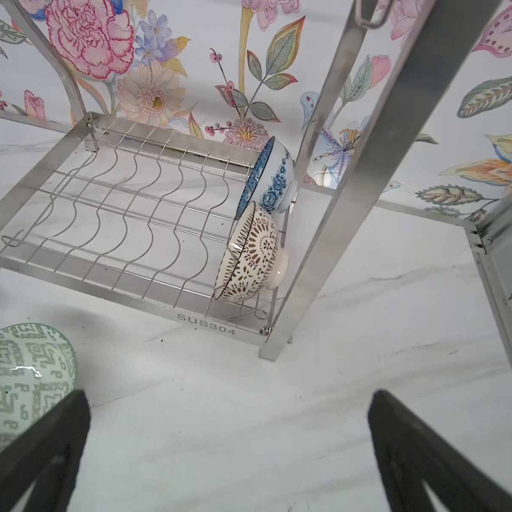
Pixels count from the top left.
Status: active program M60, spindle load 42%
Input: 40 cm forward along the gripper axis — would that still leave it short of the brown lattice bowl located at (x=251, y=253)?
Output: No.
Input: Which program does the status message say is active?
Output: M60
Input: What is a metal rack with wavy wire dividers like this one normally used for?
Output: It is used for holding dishes upright so they can drain and dry.
Input: Is my end effector aligned on the blue floral bowl located at (x=272, y=181) inside 5 cm?
Output: No.
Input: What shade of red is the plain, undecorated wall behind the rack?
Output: The wall isn't plain red; it's white with colourful flowers.
Input: The brown lattice bowl located at (x=251, y=253), relative to the gripper: left side or right side?
Output: To center on the brown lattice bowl located at (x=251, y=253), the arm must translate right.
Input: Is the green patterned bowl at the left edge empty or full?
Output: It is empty.
